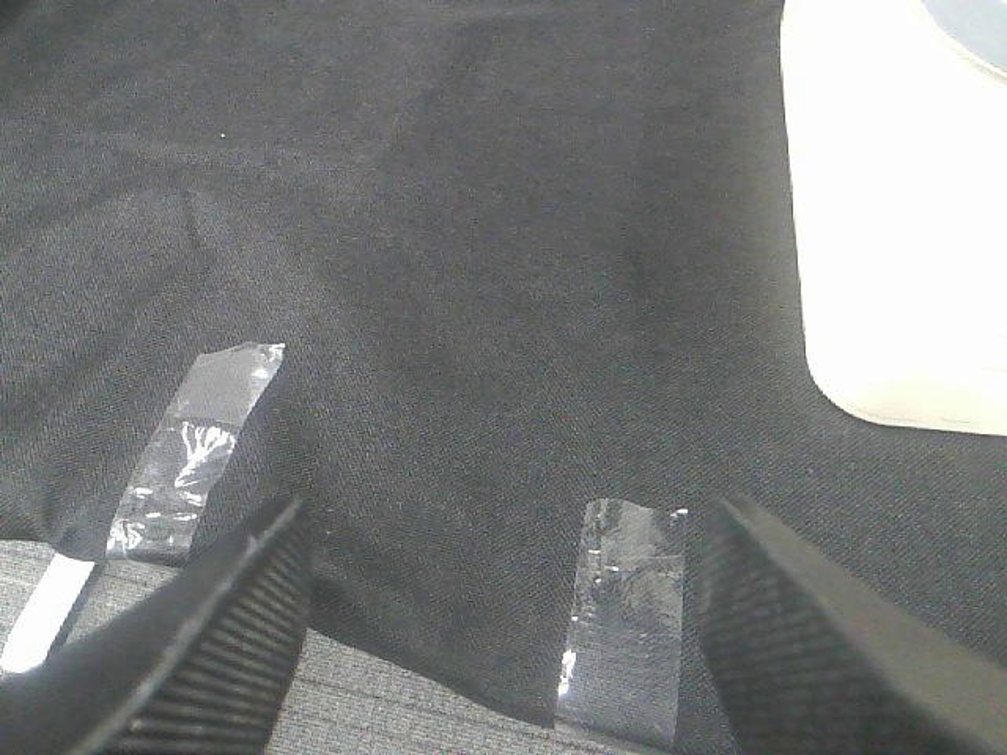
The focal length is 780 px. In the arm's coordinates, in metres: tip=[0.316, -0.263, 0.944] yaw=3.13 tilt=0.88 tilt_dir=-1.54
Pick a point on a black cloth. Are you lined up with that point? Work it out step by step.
Black cloth: at (501, 216)
Spot straight below the gripper: (517, 702)
Gap right in the image ≈ -0.005 m
Gap up in the image ≈ 0.251 m
Image right, in the arm's axes = (cos(yaw), sin(yaw)) = (cos(3.13), sin(3.13)) = (-1.000, 0.012)
Image up, in the arm's axes = (-sin(yaw), cos(yaw)) = (-0.012, -1.000)
Move = gap right * image right + gap up * image up = -0.005 * (-1.000, 0.012) + 0.251 * (-0.012, -1.000) = (0.002, -0.251) m
Target = tip + move = (0.316, -0.263) + (0.002, -0.251) = (0.318, -0.514) m
Length of the move = sqrt(0.002^2 + (-0.251)^2) = 0.251 m
Lined up (within 0.02 m)? 0.251 >= 0.02, so no
